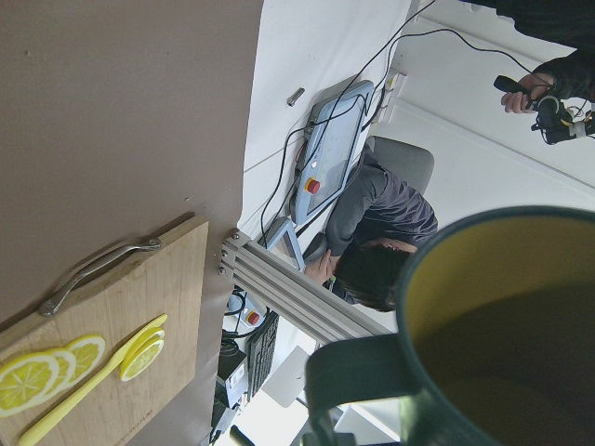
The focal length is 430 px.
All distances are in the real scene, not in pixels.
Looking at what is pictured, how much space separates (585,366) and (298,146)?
73.5cm

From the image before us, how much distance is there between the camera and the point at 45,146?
0.277m

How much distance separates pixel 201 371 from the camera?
72.4cm

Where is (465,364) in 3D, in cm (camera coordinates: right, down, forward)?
(6.4, 5.3, 16.5)

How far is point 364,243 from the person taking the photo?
1.413 meters

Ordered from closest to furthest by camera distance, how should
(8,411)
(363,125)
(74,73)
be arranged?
(74,73)
(8,411)
(363,125)

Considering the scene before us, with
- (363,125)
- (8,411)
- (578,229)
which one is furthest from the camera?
(363,125)

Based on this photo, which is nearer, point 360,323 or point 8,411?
point 8,411

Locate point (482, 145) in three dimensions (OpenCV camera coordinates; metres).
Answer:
(0.956, -0.415, 2.236)

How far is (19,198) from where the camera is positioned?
28.0 cm

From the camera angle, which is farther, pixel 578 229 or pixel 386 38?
pixel 386 38

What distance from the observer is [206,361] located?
0.723 metres

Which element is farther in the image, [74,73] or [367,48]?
[367,48]

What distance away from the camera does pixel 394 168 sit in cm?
167.6

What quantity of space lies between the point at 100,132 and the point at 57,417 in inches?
10.78

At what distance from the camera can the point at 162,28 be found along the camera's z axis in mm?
306

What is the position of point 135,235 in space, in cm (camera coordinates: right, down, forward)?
(-15.0, 0.9, 40.0)

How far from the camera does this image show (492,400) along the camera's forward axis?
0.165 m

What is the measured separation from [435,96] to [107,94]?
2235mm

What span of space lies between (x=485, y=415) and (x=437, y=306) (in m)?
0.056

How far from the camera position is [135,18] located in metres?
0.284

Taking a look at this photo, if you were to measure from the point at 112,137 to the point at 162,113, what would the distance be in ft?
0.159
